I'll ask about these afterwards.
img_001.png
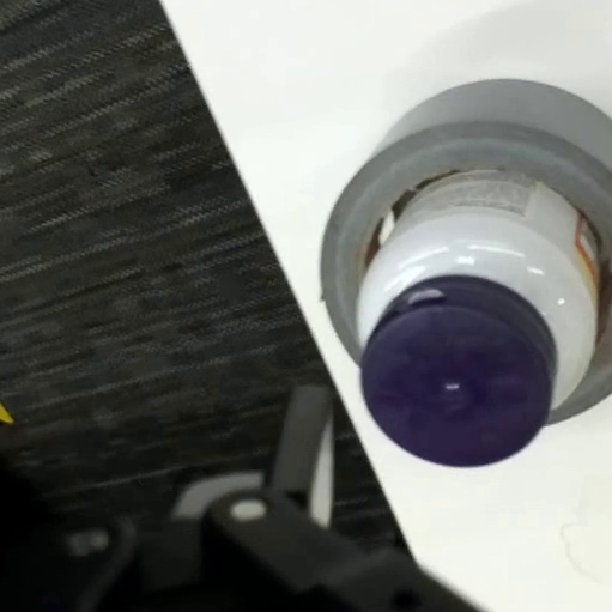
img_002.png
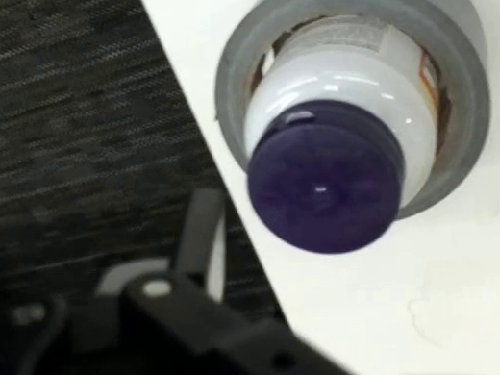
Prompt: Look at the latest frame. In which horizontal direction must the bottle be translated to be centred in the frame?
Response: left

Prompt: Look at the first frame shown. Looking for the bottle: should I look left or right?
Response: right

